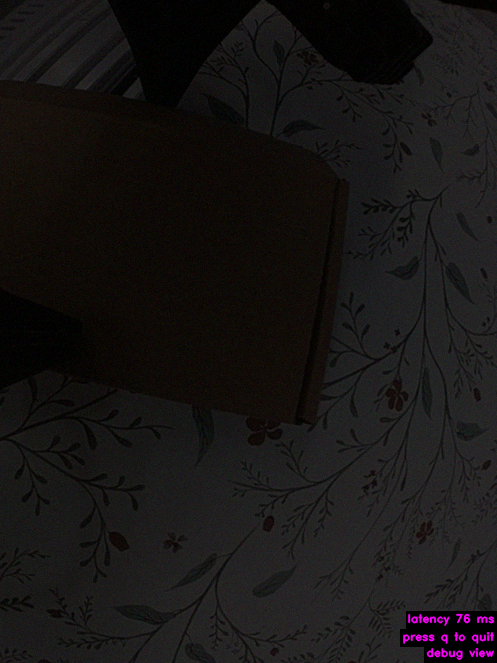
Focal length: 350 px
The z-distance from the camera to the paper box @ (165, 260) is 10.1 cm.
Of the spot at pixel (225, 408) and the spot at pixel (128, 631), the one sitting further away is the spot at pixel (128, 631).
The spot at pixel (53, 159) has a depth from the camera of 9.4 cm.
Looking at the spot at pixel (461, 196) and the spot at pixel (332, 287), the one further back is the spot at pixel (461, 196).
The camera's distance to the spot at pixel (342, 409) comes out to 16.7 cm.
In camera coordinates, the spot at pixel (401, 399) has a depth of 17.5 cm.
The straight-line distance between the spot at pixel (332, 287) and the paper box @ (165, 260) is 5.4 cm.
